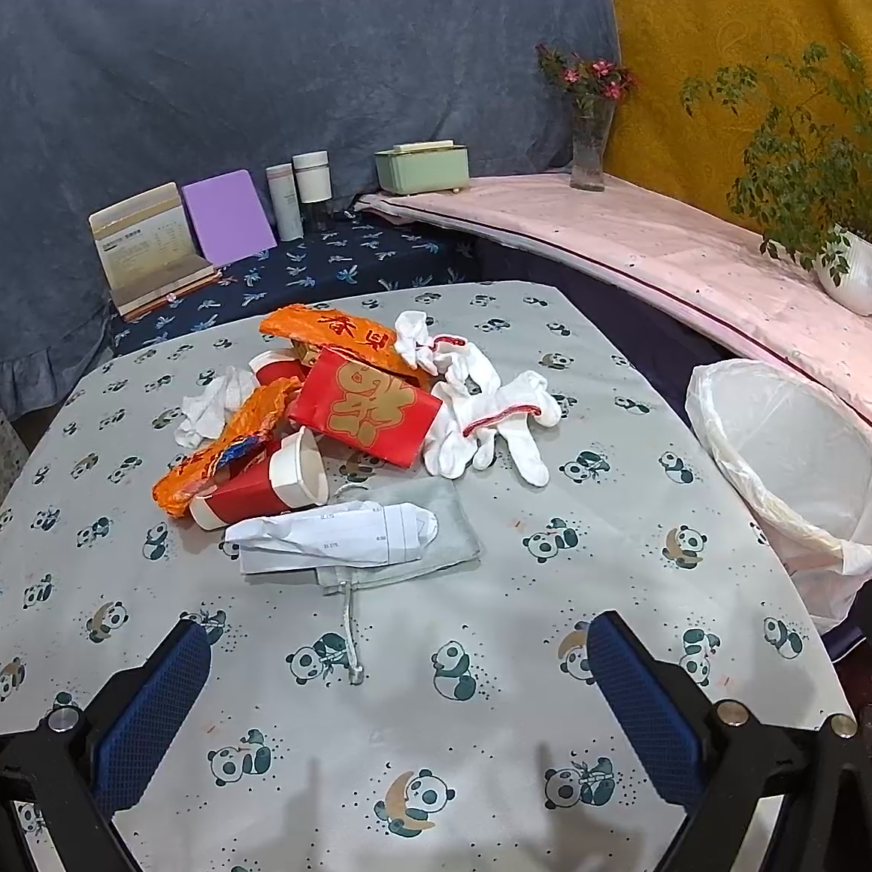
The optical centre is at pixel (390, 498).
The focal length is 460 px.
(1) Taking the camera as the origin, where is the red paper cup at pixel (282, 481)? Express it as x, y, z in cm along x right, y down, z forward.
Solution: (-6.6, 0.0, 26.4)
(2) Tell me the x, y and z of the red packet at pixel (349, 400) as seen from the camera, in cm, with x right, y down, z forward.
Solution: (-3.0, -5.5, 30.4)
